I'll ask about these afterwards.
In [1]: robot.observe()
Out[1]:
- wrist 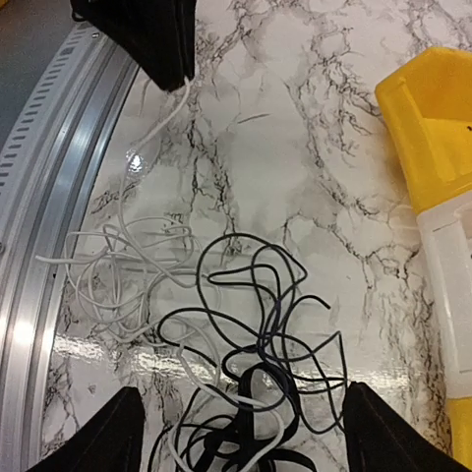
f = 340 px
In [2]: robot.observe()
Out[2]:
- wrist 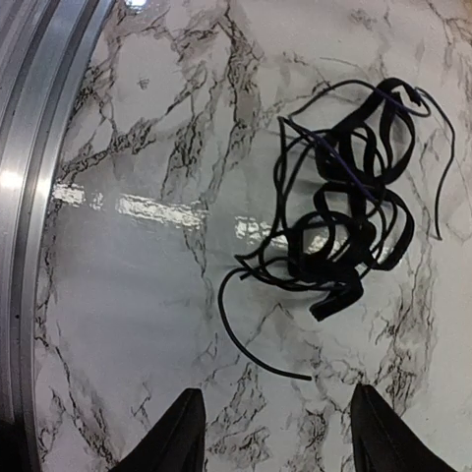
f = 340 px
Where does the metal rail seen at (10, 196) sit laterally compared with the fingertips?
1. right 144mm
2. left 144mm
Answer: 2. left 144mm
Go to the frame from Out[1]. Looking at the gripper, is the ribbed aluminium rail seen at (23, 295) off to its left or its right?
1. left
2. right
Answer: 1. left
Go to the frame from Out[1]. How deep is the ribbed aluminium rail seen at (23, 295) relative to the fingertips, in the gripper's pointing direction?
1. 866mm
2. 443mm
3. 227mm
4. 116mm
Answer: 4. 116mm
